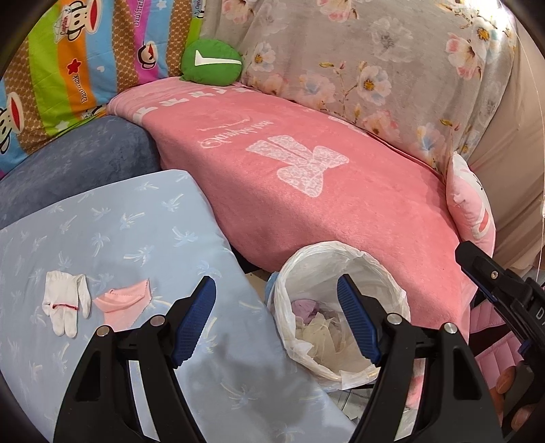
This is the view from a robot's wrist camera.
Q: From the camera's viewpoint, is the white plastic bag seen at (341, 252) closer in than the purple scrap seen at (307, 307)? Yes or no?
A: yes
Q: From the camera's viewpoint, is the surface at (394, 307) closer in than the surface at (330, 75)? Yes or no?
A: yes
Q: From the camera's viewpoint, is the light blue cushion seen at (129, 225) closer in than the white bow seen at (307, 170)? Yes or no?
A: yes
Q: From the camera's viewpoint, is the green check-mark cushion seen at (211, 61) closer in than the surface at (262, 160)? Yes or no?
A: no
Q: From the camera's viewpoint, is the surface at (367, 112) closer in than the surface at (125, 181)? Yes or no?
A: no
